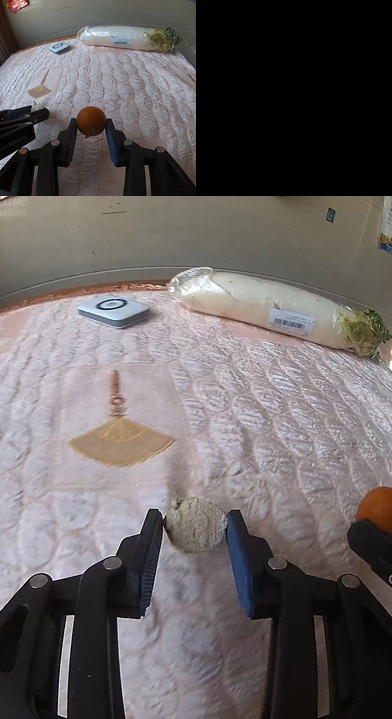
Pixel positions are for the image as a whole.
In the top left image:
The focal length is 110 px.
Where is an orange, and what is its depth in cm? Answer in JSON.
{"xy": [91, 120], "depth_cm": 10.3}
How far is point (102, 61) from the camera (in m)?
0.275
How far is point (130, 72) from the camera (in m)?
0.229
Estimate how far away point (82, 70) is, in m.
0.265
